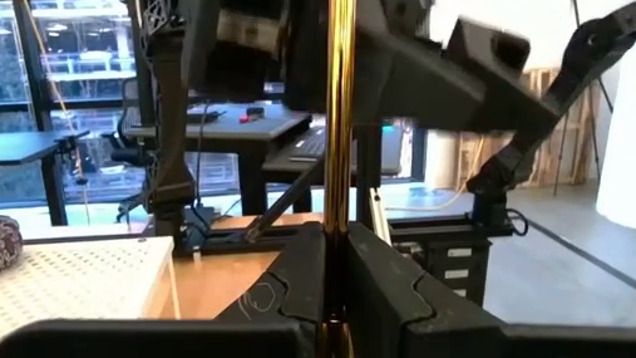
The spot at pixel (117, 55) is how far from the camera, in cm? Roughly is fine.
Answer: 311 centimetres
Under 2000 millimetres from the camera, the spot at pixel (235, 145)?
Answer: yes
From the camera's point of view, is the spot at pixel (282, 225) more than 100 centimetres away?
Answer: no
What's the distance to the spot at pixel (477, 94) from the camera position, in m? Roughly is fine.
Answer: 0.15 metres
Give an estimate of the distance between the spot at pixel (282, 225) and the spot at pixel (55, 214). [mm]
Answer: 1910 millimetres
